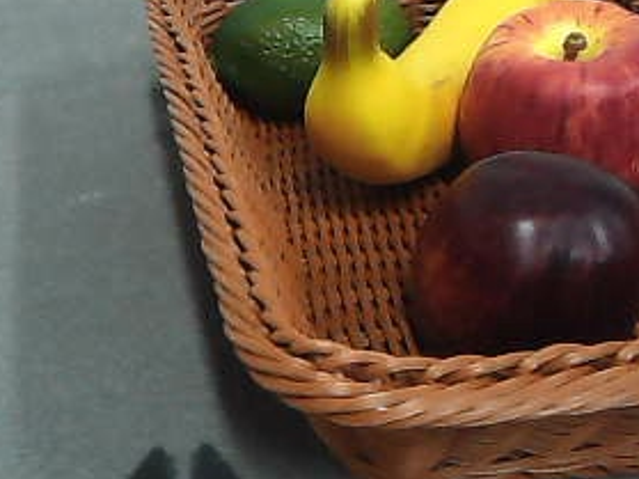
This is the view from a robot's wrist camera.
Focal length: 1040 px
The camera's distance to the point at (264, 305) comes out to 24.3 cm.
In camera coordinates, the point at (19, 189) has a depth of 40.8 cm.
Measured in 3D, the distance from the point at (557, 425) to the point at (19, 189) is 24.0 cm.
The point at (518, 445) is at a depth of 26.4 cm.
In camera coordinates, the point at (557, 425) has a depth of 25.8 cm.
